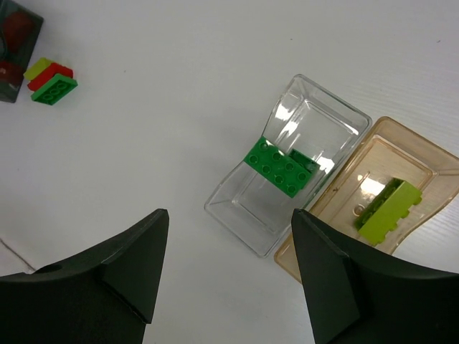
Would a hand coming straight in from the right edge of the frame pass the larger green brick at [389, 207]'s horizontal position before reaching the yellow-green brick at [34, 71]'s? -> Yes.
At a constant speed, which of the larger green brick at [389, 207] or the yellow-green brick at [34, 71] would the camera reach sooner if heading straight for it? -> The larger green brick.
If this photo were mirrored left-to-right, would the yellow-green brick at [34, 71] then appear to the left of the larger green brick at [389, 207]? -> No.
